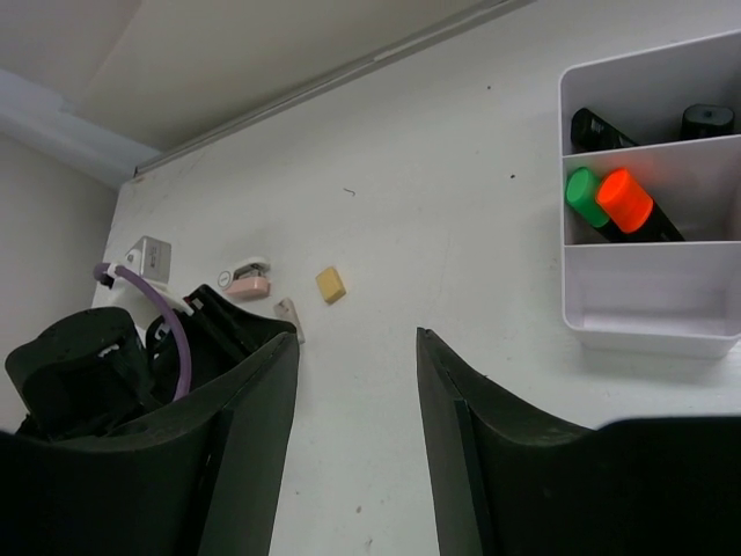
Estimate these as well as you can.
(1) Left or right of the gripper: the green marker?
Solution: Right
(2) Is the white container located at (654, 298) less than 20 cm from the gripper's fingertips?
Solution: No
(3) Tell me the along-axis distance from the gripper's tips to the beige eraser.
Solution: 22.8 cm
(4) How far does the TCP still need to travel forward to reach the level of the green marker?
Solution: 14.1 cm
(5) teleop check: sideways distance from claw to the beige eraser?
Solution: 4.0 cm left
